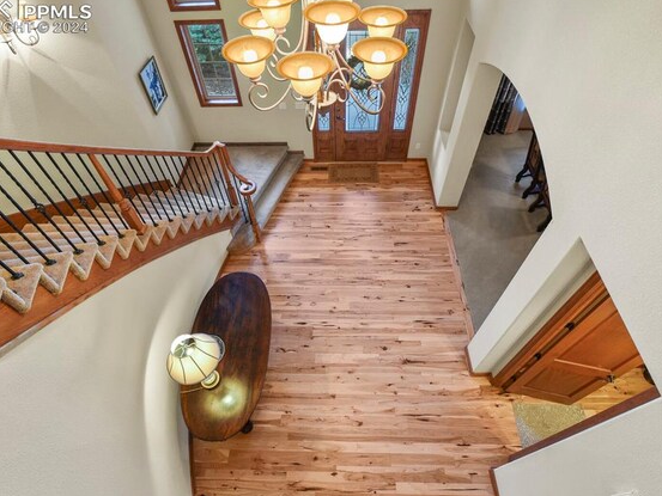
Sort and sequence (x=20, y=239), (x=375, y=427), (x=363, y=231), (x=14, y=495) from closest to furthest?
(x=14, y=495), (x=20, y=239), (x=375, y=427), (x=363, y=231)

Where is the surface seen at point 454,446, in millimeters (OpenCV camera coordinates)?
(1128, 1821, 3203)

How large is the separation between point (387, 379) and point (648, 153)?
2.87 meters

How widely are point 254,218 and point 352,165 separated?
89.4 inches

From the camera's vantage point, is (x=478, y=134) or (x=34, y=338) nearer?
(x=34, y=338)

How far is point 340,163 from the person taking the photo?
6.17 m

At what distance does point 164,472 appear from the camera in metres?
2.64

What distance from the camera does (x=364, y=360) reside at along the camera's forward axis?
3.75 m

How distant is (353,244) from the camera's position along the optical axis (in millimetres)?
4851

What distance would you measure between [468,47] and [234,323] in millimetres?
4519

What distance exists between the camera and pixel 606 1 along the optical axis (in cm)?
169

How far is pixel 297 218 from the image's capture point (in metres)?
5.24

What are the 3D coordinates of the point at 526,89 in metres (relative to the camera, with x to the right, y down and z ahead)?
(1.41, -1.15, 2.52)

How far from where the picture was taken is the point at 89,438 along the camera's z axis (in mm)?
1929

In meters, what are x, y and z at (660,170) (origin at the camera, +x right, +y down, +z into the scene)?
(1.30, -0.31, 1.39)

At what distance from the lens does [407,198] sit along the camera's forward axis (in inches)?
216

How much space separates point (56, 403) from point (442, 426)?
3047 mm

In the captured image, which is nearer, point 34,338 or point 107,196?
point 34,338

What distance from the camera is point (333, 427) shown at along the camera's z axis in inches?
131

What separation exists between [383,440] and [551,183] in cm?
260

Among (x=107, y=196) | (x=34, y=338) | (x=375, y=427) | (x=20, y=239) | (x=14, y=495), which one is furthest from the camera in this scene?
(x=107, y=196)

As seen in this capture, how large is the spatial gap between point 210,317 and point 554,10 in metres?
3.57

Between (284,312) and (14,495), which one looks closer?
(14,495)
